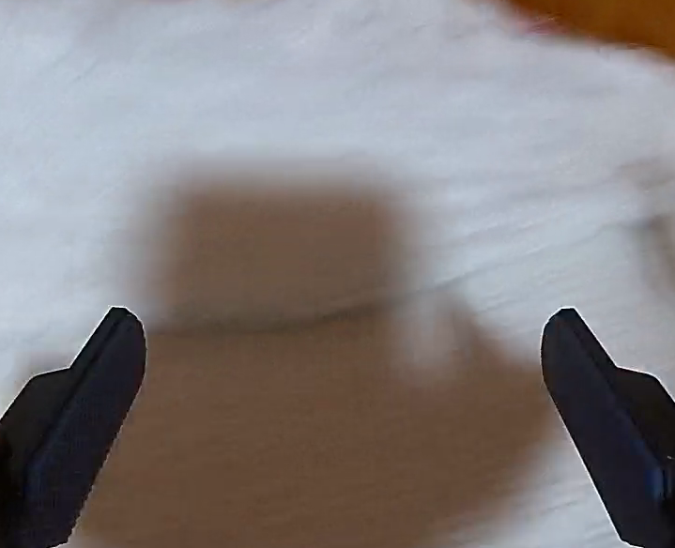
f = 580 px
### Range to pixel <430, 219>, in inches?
Approximately 9.2 in.

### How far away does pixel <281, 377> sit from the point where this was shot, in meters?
Approximately 0.192 m.

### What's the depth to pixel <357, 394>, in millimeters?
Approximately 195 mm.

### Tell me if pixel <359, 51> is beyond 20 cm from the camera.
Yes.

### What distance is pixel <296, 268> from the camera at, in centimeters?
Approximately 21.1 cm.

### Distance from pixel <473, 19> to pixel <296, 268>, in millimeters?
Approximately 224 mm.

